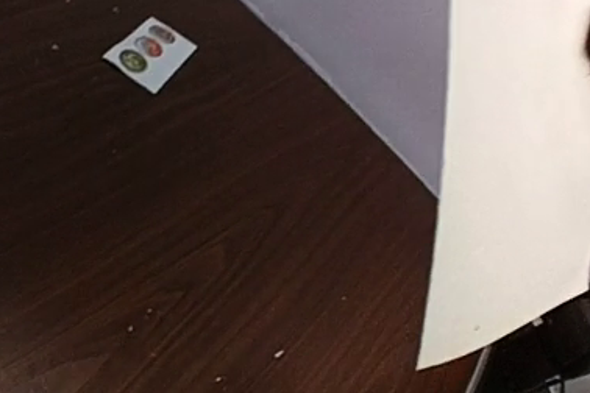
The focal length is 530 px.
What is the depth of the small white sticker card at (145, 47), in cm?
60.1
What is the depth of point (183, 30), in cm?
61.9
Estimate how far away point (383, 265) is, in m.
0.528
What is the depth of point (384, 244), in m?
0.549
